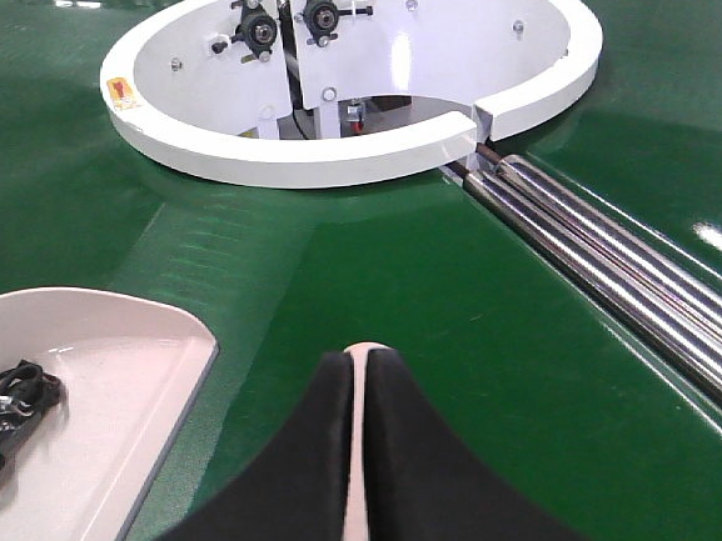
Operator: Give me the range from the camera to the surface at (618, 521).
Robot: approx. 0.360 m
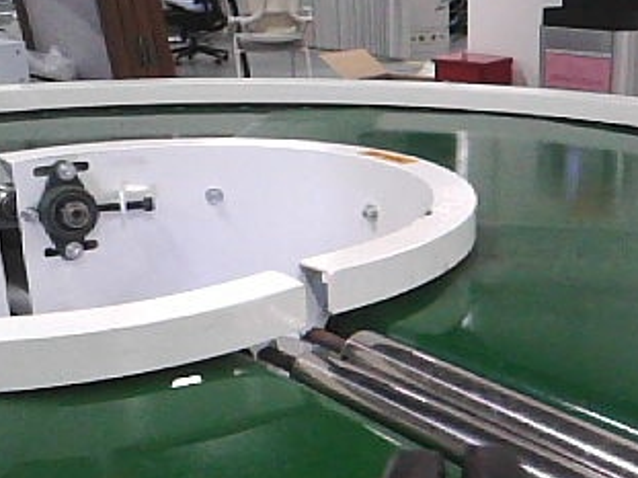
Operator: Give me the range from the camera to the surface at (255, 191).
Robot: approx. 1.156 m
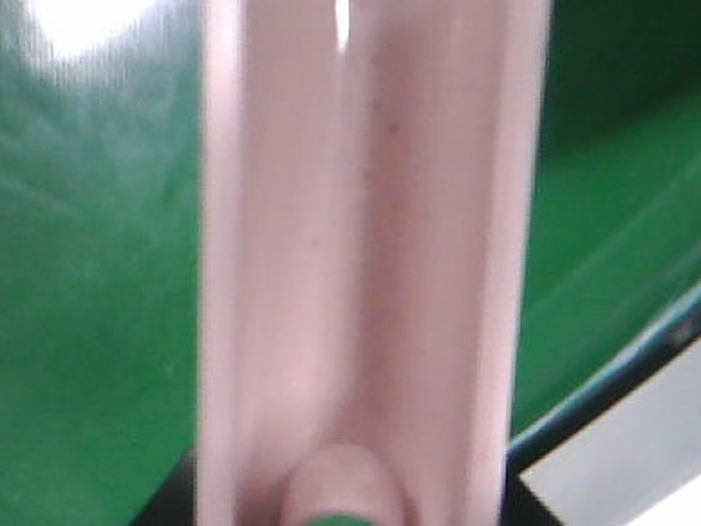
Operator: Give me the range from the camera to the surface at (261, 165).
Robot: approx. 0.095 m
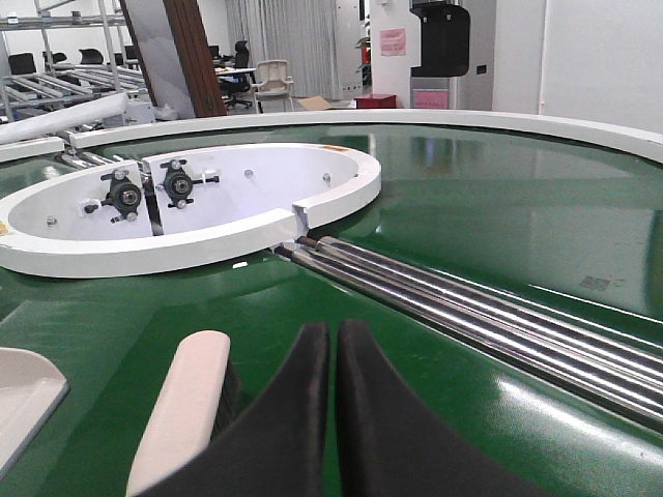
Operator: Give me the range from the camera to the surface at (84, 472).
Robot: approx. 0.331 m
